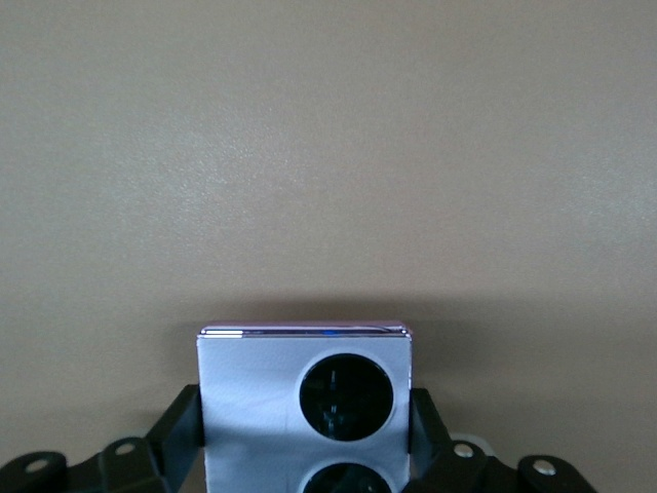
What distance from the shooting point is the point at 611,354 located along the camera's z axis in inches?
6.83

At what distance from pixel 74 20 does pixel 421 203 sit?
0.156 m

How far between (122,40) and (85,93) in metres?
0.026

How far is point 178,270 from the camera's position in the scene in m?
0.159

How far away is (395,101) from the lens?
165 mm

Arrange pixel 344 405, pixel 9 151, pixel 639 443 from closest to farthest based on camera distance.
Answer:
pixel 344 405, pixel 9 151, pixel 639 443

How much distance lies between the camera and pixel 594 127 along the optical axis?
171mm

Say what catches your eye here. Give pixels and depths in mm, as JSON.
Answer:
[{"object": "phone", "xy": [246, 390], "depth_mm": 134}]

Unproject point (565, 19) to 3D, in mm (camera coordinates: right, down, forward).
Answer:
(100, -100, 169)

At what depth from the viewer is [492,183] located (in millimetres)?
168

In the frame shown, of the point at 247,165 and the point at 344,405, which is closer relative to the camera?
the point at 344,405

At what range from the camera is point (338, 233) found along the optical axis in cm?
16.4

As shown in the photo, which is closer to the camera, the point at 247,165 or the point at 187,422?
the point at 187,422

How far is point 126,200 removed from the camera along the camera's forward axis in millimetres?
158

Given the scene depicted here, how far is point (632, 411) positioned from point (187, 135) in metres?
0.225

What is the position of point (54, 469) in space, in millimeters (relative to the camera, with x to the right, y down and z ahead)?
(-71, 56, 101)

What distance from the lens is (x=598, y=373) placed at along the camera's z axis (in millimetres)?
173

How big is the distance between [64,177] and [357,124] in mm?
119
